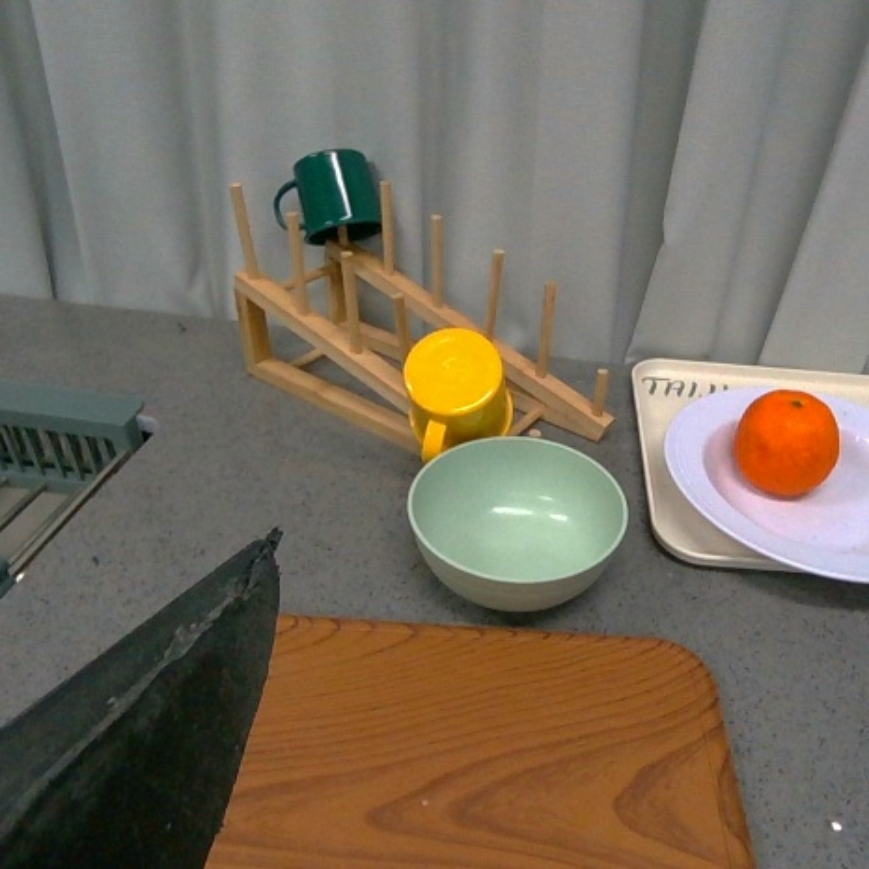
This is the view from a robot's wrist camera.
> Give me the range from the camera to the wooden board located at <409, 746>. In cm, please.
~37.3 centimetres
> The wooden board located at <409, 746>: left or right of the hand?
left
